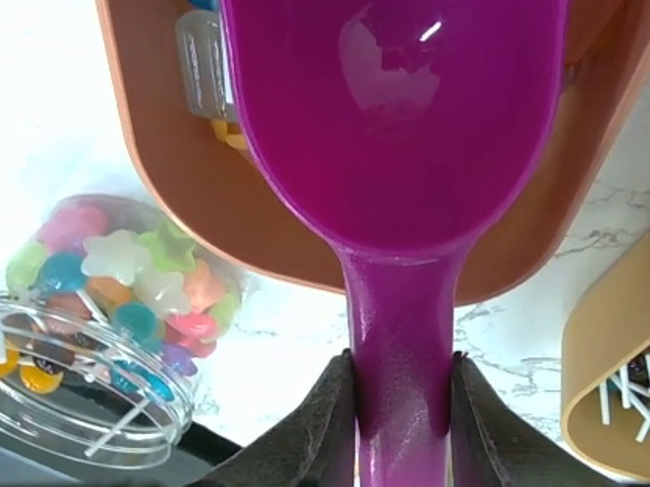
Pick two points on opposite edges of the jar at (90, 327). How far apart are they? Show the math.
Physical span ~ 7.4 cm
Opposite edges: (6, 274), (194, 392)
Apparent span = sqrt((194 - 6)**2 + (392 - 274)**2) = 222 px
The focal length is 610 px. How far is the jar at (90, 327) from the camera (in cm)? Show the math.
Distance from the camera = focal length * physical span / apparent span = 610 * 7.4 / 222 = 20.3 cm
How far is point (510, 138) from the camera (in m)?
0.113
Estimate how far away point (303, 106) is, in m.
0.114
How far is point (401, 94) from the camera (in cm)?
11.5
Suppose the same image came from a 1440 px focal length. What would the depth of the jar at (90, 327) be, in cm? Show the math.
Distance from the camera = focal length * physical span / apparent span = 1440 * 7.4 / 222 = 48.0 cm
